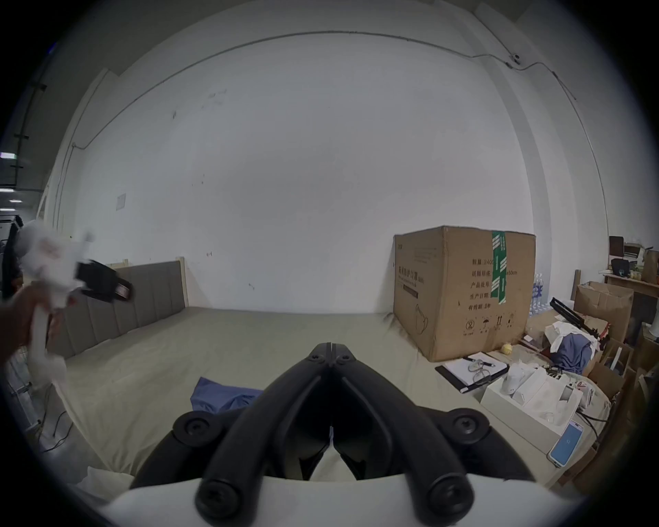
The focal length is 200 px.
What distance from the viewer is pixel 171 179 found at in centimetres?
118.4

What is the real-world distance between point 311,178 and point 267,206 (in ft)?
1.095

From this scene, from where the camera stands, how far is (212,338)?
76.9 cm

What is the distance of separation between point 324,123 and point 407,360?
57.54 inches

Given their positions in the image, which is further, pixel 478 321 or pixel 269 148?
pixel 269 148

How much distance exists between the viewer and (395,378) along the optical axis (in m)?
0.528

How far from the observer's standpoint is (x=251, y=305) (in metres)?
1.241

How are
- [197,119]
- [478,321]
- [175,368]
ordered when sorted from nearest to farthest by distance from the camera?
[175,368] → [478,321] → [197,119]

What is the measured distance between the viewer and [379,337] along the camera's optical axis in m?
0.848

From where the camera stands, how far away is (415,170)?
1.137 metres

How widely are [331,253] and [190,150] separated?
1.450 m

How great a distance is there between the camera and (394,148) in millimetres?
1130

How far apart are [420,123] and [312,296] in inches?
58.56

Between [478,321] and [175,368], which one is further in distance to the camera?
[478,321]

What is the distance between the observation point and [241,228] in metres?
1.205

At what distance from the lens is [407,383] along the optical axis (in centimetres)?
49.9

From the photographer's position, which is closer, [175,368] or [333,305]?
[175,368]

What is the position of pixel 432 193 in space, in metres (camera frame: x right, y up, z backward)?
(0.699, 0.476, -1.144)

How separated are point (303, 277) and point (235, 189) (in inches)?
30.18

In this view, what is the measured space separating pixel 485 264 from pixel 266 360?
870mm

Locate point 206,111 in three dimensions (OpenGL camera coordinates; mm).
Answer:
(-1075, 1336, -1133)

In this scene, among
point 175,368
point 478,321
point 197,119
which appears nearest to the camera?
point 175,368

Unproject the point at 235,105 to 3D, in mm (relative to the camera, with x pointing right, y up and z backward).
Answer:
(-762, 1292, -1129)
